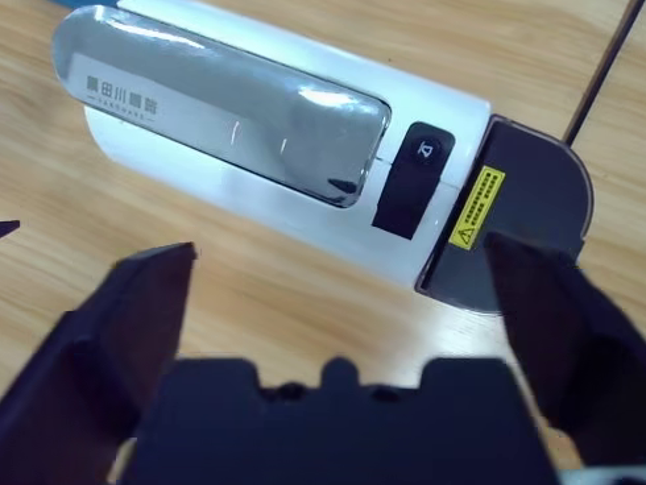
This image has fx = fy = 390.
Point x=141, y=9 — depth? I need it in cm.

~20.1 cm

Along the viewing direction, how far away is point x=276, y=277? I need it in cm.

~41.5 cm

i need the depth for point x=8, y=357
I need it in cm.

~49.0 cm

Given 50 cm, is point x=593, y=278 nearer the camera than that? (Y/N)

Y

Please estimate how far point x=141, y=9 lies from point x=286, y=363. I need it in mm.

~327 mm

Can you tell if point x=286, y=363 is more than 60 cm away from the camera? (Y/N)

N

